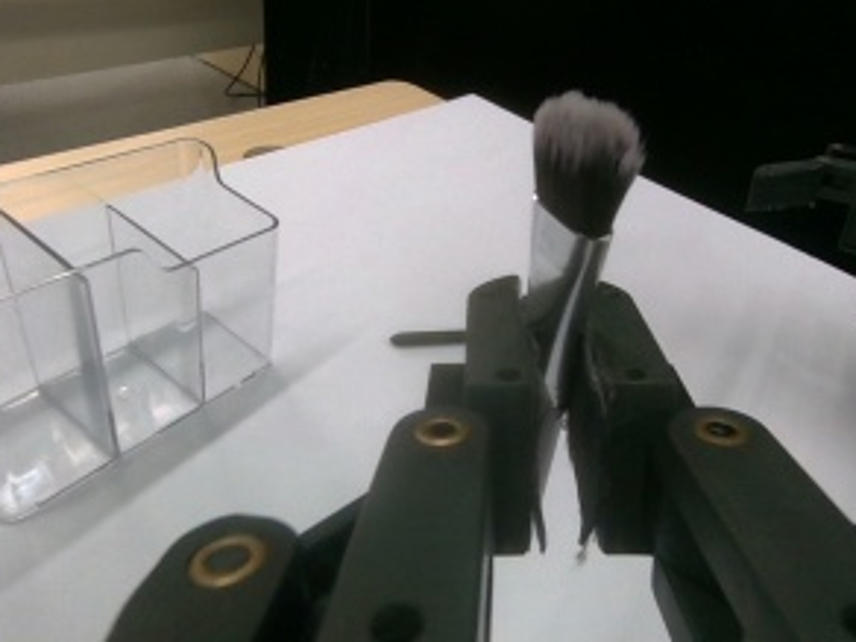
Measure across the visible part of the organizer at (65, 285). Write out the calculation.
True size ≈ 11.0 cm
Opposite edges: (29, 181), (150, 434)
Apparent size = √((150 − 29)² + (434 − 181)²) = 280 px
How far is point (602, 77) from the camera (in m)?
1.159
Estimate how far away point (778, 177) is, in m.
0.337
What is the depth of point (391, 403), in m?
0.321
